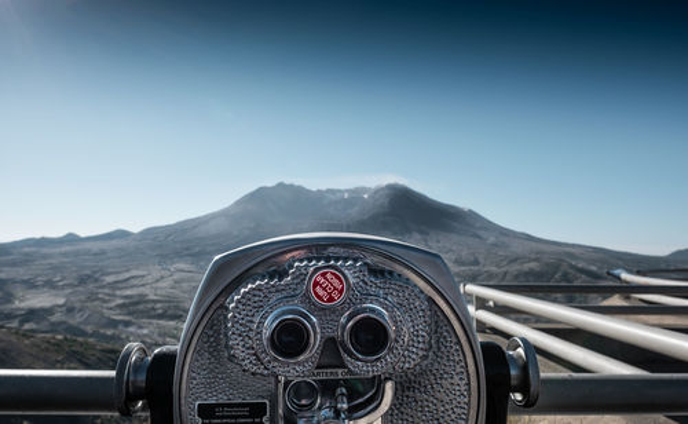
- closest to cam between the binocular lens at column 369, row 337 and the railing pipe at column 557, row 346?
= binocular lens
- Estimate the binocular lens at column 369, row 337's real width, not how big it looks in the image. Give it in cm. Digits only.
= 5
